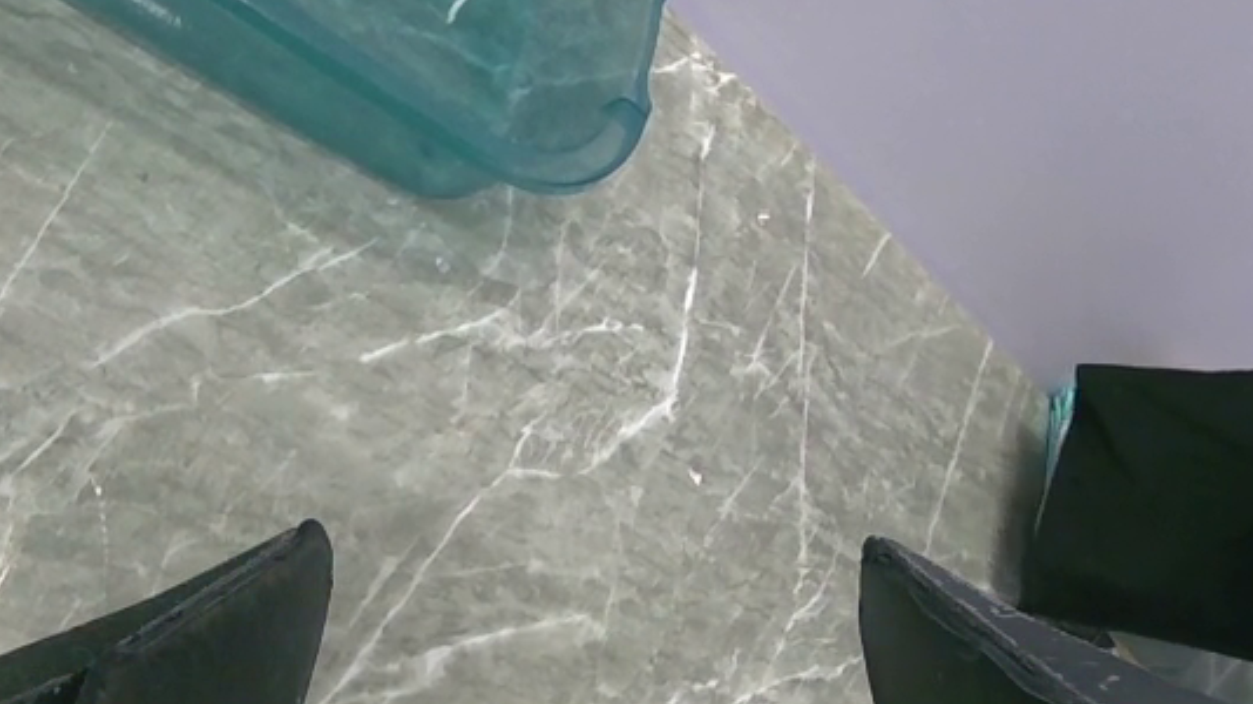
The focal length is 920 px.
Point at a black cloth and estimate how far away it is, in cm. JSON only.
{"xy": [1211, 508], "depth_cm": 62.4}
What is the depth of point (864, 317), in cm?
65.4
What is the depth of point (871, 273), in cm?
67.3
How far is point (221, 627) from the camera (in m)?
0.111
